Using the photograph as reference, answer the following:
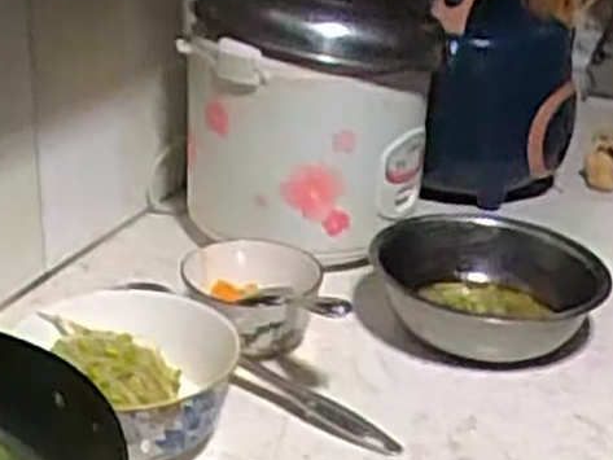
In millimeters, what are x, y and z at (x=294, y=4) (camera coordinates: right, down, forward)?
(-11, -222, 1025)

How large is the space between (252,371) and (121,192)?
1.213ft

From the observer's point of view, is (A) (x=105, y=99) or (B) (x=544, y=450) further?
(A) (x=105, y=99)

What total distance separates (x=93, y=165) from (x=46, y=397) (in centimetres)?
54.8

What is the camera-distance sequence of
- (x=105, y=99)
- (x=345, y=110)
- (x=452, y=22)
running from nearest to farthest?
1. (x=345, y=110)
2. (x=105, y=99)
3. (x=452, y=22)

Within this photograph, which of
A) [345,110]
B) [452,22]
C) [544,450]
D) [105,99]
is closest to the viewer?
[544,450]

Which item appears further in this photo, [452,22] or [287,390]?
[452,22]

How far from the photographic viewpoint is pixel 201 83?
1.07m

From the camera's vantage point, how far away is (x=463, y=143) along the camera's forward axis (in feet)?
4.06

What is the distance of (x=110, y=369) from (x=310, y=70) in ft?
1.25

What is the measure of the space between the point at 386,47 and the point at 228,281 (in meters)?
0.28

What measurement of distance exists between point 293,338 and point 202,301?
0.09 meters

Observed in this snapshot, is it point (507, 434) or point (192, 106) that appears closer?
point (507, 434)

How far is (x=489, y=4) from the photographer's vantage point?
1.36 metres

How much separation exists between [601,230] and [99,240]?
586 mm

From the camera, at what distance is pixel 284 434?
825 mm

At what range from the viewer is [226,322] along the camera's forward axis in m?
0.87

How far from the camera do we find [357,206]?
1.06m

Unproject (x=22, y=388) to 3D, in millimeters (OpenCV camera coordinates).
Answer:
(-171, 95, 620)

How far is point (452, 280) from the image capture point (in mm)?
1043

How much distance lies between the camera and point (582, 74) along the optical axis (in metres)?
1.80

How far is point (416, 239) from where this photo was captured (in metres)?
1.02

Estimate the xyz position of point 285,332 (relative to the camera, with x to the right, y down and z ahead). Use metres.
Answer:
(-0.018, 0.089, 0.893)
